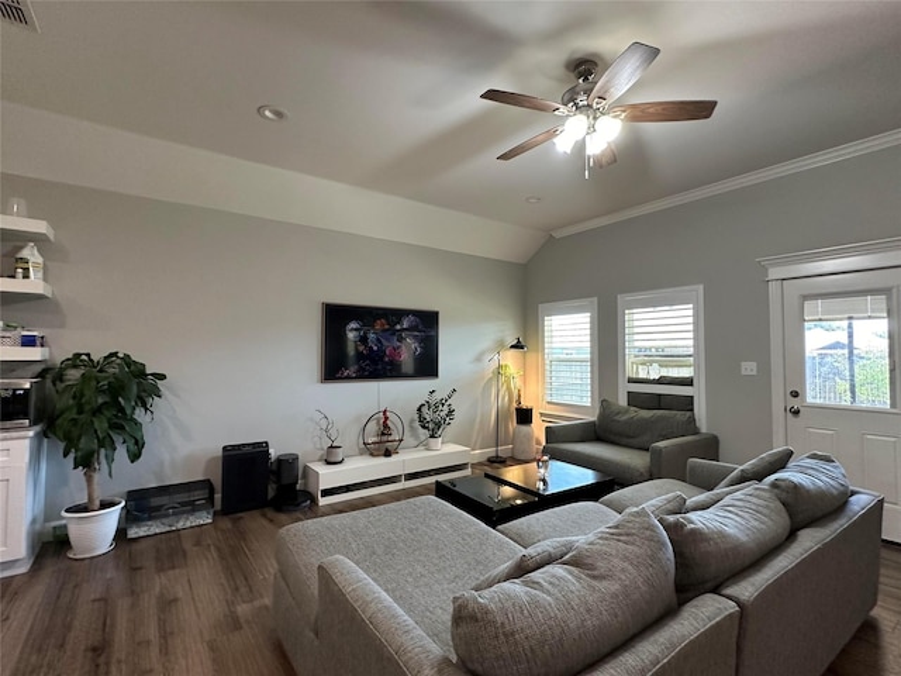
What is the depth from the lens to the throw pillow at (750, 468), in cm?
203.7
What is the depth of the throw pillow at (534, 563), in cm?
117.0
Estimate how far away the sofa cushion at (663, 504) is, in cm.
150.6
